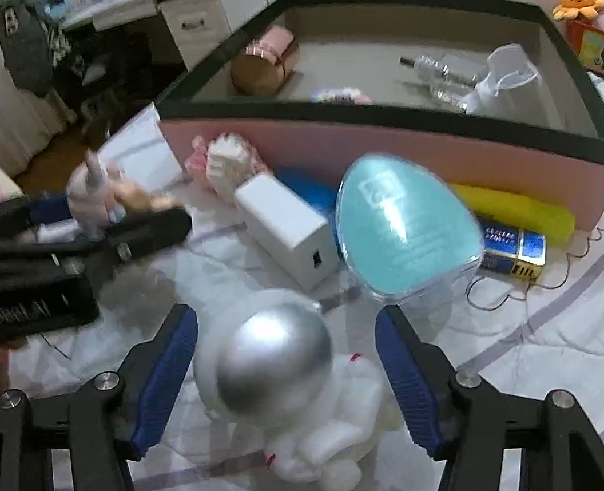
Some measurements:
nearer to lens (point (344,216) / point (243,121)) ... Point (344,216).
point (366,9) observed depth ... 29.9 centimeters.
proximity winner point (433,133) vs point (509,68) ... Point (433,133).
